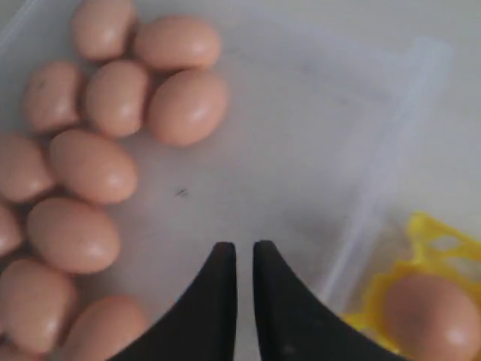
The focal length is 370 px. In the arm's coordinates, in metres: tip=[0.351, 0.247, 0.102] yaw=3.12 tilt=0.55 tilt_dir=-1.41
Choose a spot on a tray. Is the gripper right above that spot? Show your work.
Tray: at (433, 234)
Spot straight below the gripper: (258, 252)
Offset right in the image ≈ 0.102 m
Offset up in the image ≈ 0.013 m
Image right, in the arm's axes = (cos(yaw), sin(yaw)) = (cos(3.12), sin(3.12)) = (-1.000, 0.022)
Image up, in the arm's axes = (-sin(yaw), cos(yaw)) = (-0.022, -1.000)
Move = offset right × image right + offset up × image up = 0.102 × (-1.000, 0.022) + 0.013 × (-0.022, -1.000) = (-0.102, -0.011) m
New position = tip + move = (0.351, 0.247) + (-0.102, -0.011) = (0.249, 0.236) m
Distance to move = √((-0.102)² + (-0.011)²) = 0.103 m
Lined up (within 0.02 m)? 0.103 ≥ 0.02, so no
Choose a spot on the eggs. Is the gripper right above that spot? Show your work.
Eggs: at (187, 106)
Spot straight below the gripper: (258, 252)
Offset right in the image ≈ -0.040 m
Offset up in the image ≈ 0.085 m
Image right, in the arm's axes = (cos(yaw), sin(yaw)) = (cos(3.12), sin(3.12)) = (-1.000, 0.022)
Image up, in the arm's axes = (-sin(yaw), cos(yaw)) = (-0.022, -1.000)
Move = offset right × image right + offset up × image up = -0.040 × (-1.000, 0.022) + 0.085 × (-0.022, -1.000) = (0.038, -0.086) m
New position = tip + move = (0.351, 0.247) + (0.038, -0.086) = (0.389, 0.161) m
Distance to move = √(0.038² + (-0.086)²) = 0.094 m
Lined up (within 0.02 m)? 0.094 ≥ 0.02, so no
